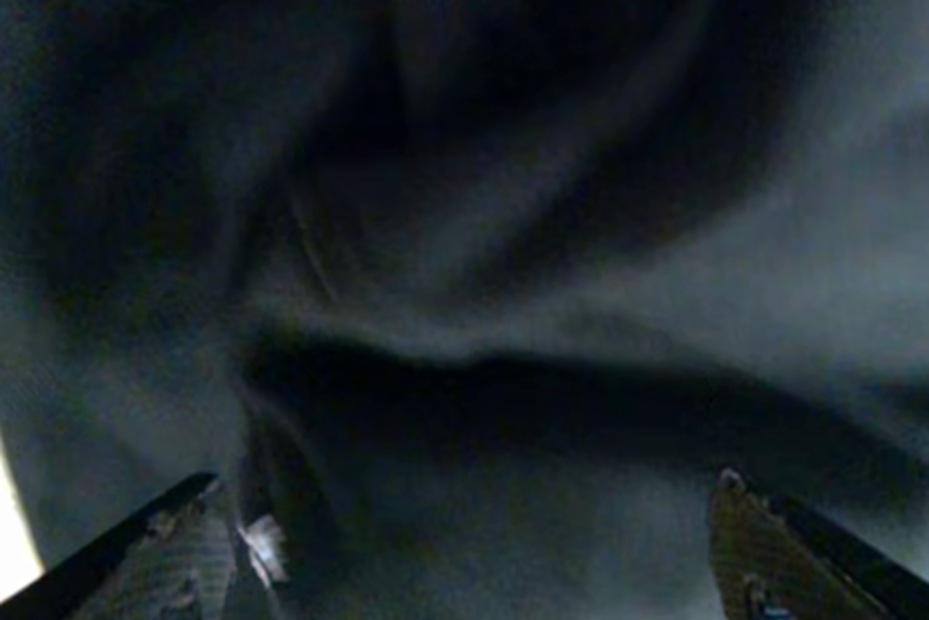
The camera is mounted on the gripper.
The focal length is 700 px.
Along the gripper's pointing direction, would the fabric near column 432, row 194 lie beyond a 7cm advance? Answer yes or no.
No
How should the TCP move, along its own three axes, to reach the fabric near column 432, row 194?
0.6cm to the left, 2.8cm up, 4.6cm forward
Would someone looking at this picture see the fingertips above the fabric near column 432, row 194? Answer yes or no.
No
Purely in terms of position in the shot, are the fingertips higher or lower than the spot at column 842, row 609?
Higher
